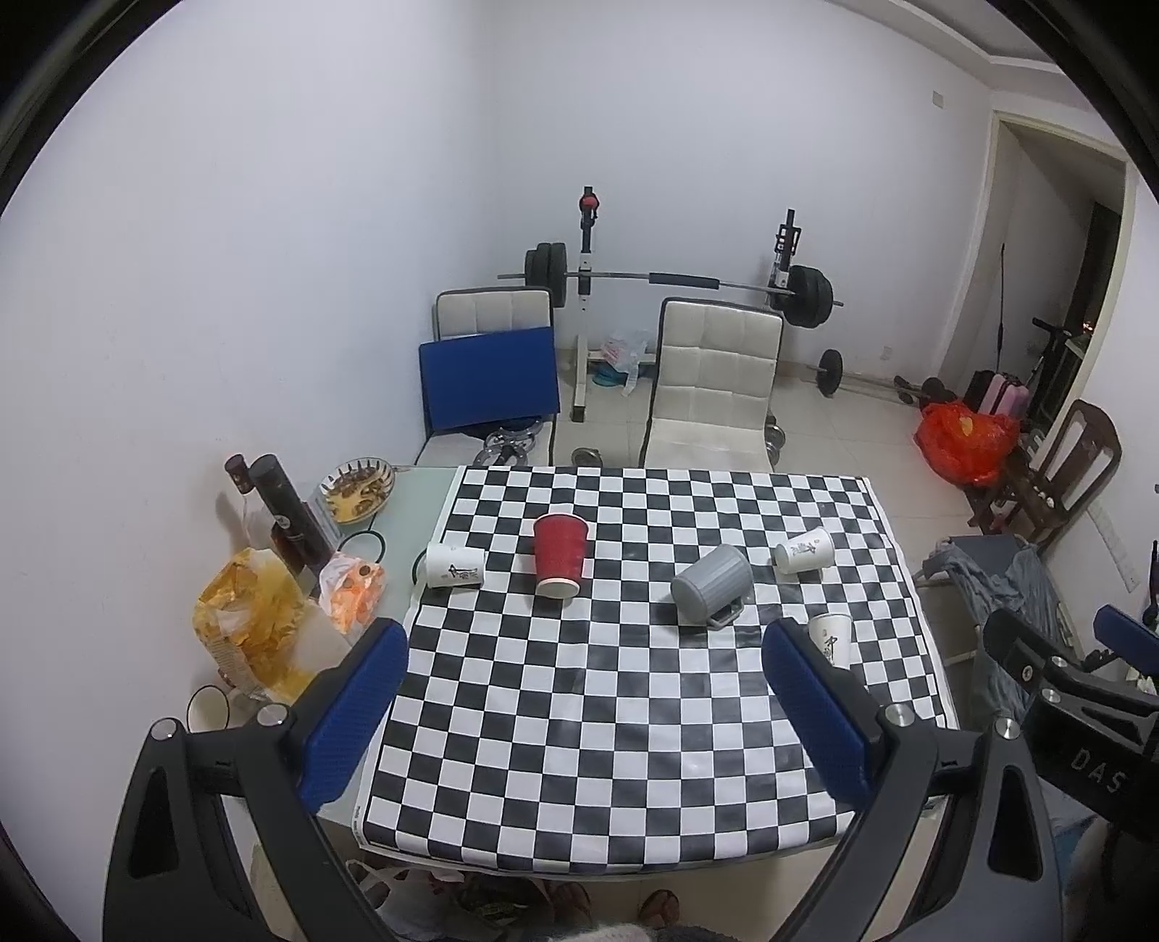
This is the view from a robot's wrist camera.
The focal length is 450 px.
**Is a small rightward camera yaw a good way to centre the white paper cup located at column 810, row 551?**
Yes

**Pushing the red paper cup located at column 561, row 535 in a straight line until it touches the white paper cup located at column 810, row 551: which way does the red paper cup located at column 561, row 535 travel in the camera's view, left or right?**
Right

